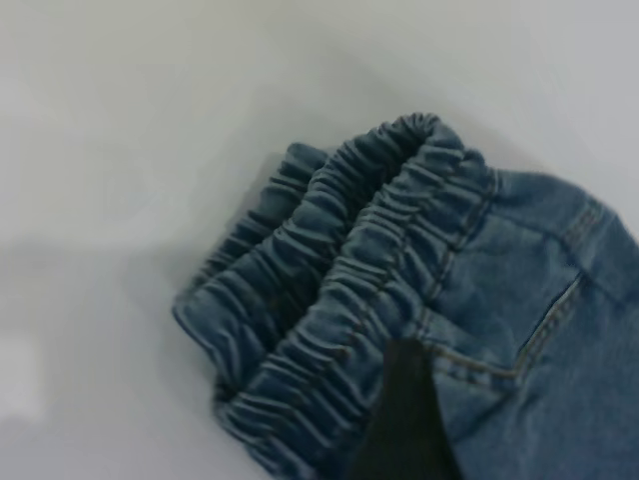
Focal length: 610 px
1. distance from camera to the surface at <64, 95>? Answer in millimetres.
About 241 mm.
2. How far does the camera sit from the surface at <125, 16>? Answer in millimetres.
About 256 mm.
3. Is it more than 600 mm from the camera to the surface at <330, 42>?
Nope.
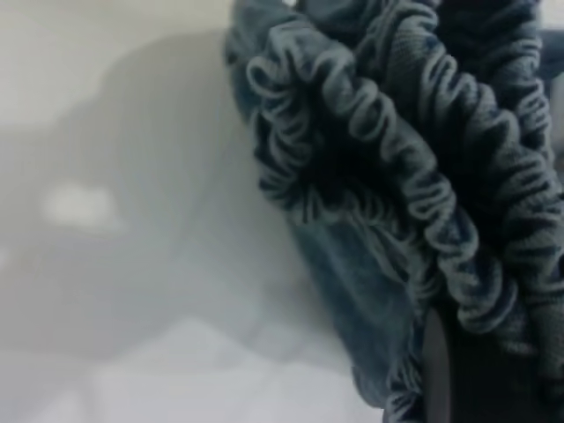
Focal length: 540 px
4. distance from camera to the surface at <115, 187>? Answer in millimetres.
About 285 mm.
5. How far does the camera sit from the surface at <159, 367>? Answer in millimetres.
About 297 mm.
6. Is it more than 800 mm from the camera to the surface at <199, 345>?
Nope.
